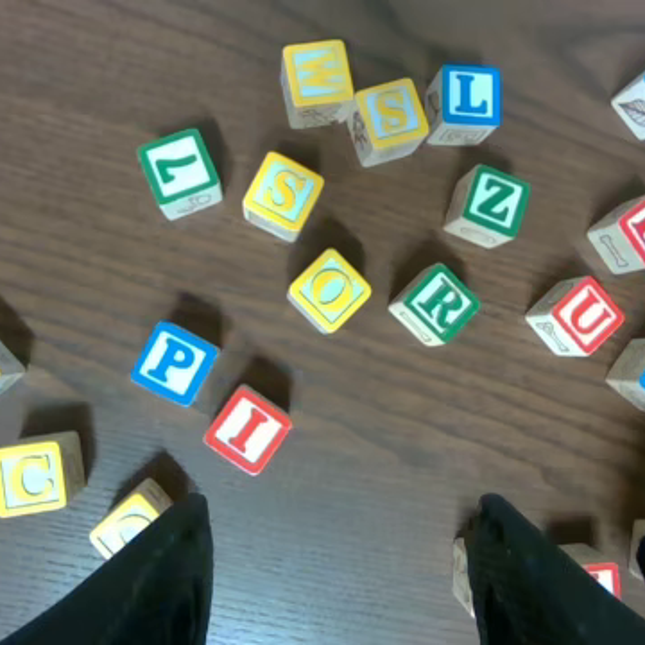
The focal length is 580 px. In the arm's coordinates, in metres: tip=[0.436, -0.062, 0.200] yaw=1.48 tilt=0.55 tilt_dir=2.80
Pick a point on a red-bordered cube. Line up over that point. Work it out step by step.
Red-bordered cube: at (249, 429)
Spot straight below the gripper: (274, 424)
Offset right in the picture ≈ -0.011 m
Offset up in the picture ≈ -0.002 m
Picture right, in the arm's axes = (cos(yaw), sin(yaw)) = (cos(1.48), sin(1.48)) = (0.091, 0.996)
Picture up, in the arm's axes = (-sin(yaw), cos(yaw)) = (-0.996, 0.091)
Move = offset right × picture right + offset up × picture up = -0.011 × (0.091, 0.996) + (-0.002) × (-0.996, 0.091) = (0.001, -0.011) m
Target = tip + move = (0.436, -0.062) + (0.001, -0.011) = (0.437, -0.073) m
Distance to move = √(0.001² + (-0.011)²) = 0.011 m
Lined up before the move (within 0.02 m)? 0.011 < 0.02, so yes
